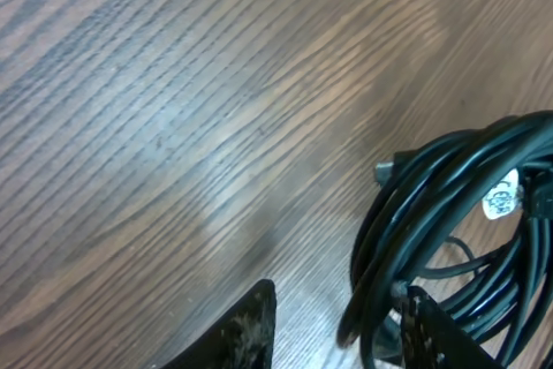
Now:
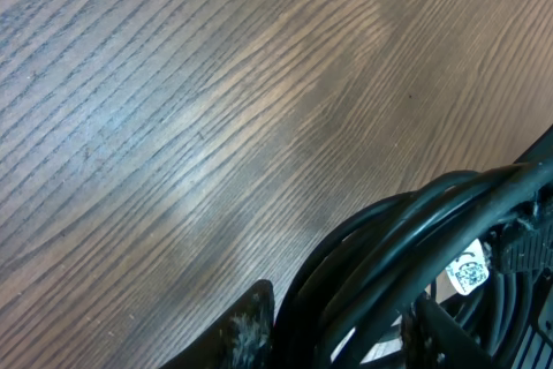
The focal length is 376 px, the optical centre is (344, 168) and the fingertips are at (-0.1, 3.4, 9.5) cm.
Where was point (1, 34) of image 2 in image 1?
[93, 28]
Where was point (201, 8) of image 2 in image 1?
[267, 9]
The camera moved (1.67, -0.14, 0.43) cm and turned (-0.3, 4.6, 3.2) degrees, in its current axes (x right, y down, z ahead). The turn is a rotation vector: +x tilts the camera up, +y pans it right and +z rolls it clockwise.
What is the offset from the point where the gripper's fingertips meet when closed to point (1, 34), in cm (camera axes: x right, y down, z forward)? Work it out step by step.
Same point in image 1: (93, 28)
Lens distortion: small
Without the rotation = (93, 28) rotated by (0.3, -4.6, -3.2) degrees = (38, 33)
Shift in x = 38 - 1 = 37 px
Pixels from centre = 38 - 344 = -306 px
Depth = (focal length · move right - pixels from centre · move ahead) / shift = (376 · 1.67 - (-306) · 0.43) / 37 = (627.92 - (-131.58)) / 37 = 759.5 / 37 = 20.5 cm
Right of the camera ≈ -18.9 cm
Down from the camera ≈ -7.4 cm
From the fingertips = (right, down, depth) - fingertips = (-18.9, -7.4, 20.5) - (-0.1, 3.4, 9.5) = (-18.8, -10.8, 11.0) cm
Is that point where the fingertips would close? no
